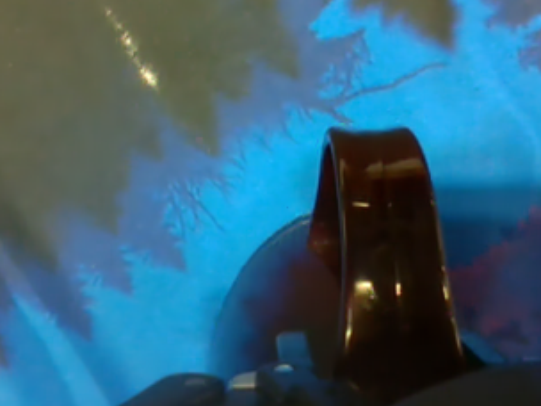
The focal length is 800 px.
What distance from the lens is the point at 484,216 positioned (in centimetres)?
34.4

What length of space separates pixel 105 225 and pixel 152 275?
0.094ft

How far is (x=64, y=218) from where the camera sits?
0.333 metres

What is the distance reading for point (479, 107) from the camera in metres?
0.339

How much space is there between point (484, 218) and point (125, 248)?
0.152 meters

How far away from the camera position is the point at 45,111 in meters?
0.327

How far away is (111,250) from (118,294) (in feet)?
0.062

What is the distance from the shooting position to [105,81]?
0.328 metres

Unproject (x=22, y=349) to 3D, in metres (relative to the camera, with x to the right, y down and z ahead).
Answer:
(-0.104, 0.061, 0.337)

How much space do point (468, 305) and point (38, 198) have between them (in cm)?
18.7

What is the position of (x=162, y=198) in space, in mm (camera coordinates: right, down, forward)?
(-45, -2, 335)

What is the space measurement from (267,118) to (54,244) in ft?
0.339

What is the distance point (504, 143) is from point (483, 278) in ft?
0.190

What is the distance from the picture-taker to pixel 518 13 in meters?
0.336

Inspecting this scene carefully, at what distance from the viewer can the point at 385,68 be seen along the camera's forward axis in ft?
1.099

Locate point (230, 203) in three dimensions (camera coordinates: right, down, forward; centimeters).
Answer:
(-1.7, 0.0, 33.8)

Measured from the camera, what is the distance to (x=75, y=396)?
0.341m

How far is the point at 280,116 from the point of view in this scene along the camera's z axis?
0.335 metres
